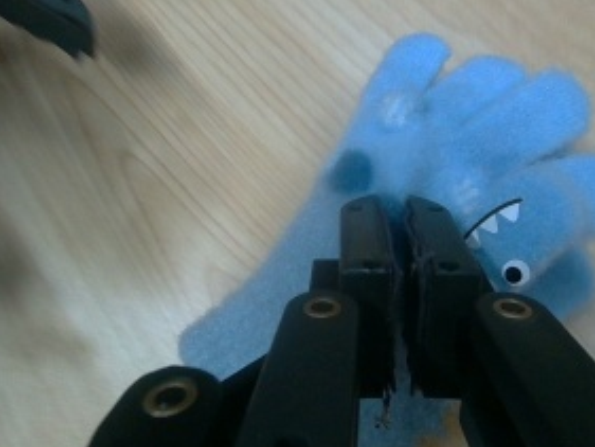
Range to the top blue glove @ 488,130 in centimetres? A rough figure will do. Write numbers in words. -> twelve centimetres
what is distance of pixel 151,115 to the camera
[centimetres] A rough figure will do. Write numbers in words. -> eighteen centimetres
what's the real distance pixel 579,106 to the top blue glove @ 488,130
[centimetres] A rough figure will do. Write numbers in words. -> three centimetres
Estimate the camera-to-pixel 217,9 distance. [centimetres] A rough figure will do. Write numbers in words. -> twenty centimetres
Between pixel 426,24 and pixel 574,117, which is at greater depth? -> pixel 426,24
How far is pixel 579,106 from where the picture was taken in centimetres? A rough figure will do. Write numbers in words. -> twelve centimetres
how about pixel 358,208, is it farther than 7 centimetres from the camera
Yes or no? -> yes
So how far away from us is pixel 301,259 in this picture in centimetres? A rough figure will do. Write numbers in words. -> fourteen centimetres
